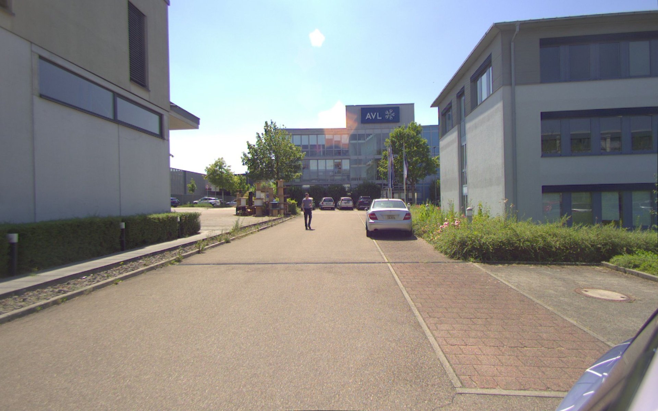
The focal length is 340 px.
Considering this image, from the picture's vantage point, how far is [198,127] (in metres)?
16.7

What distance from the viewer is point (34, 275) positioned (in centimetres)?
593

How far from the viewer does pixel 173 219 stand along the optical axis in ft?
38.2

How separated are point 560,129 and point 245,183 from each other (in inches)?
2495

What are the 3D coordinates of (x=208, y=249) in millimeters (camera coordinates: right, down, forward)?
(-3565, 1408, 10441)

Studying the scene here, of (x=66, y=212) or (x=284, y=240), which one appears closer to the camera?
(x=66, y=212)

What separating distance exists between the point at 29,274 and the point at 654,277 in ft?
36.9

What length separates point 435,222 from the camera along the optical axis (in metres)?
13.1

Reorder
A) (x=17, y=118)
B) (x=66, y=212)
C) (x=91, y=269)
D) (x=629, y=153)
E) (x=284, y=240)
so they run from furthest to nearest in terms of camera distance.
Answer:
(x=629, y=153), (x=284, y=240), (x=66, y=212), (x=17, y=118), (x=91, y=269)

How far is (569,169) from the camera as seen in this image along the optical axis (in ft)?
49.4

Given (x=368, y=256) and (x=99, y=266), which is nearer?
(x=99, y=266)

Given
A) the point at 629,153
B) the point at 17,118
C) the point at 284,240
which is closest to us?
the point at 17,118

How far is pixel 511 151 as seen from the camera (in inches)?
604

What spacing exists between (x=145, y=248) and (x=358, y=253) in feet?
18.9

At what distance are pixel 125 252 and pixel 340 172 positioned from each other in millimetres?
42829

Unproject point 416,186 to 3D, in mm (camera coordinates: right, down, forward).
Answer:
(13534, -2144, 49967)

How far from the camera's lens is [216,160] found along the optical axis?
47557 millimetres

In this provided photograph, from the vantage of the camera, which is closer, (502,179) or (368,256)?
(368,256)

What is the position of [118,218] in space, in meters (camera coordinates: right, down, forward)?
(-5.35, 0.41, 8.83)

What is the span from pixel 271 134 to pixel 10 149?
33669 millimetres

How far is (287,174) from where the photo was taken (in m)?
40.3

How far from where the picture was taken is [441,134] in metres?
28.3

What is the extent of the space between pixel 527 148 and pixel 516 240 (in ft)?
30.1
